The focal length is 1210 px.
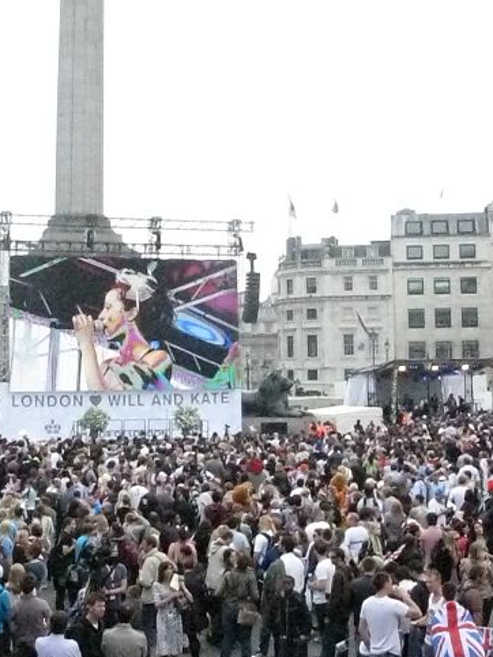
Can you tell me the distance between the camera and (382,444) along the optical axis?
33148 millimetres

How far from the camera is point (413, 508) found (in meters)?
19.3

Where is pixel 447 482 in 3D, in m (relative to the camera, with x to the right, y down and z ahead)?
(3.68, 2.82, 22.51)

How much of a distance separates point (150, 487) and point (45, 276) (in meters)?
26.5

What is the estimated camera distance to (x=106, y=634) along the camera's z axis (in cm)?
1107

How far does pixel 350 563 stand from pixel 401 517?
309 centimetres

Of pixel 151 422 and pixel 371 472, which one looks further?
pixel 151 422

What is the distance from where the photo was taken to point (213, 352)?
162ft

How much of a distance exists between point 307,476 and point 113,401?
24111mm

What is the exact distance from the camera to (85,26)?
5678cm

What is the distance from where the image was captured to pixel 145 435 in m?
42.0

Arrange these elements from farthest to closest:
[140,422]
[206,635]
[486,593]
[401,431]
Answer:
[140,422]
[401,431]
[206,635]
[486,593]

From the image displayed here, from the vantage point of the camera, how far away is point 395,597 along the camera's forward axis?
12.5 m

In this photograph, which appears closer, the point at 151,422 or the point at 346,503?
the point at 346,503

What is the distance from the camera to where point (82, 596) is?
40.5 feet

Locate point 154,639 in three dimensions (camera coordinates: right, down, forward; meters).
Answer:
(-1.18, 3.98, 15.70)

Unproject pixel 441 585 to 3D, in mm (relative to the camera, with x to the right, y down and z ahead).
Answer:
(2031, 2671, 12827)

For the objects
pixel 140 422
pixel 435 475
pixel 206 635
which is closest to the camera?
pixel 206 635

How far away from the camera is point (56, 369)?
46547 millimetres

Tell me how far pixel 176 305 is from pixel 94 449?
19837mm

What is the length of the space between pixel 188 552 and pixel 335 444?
17.4m

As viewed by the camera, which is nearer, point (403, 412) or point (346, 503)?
point (346, 503)

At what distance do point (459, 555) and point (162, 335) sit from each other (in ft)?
110
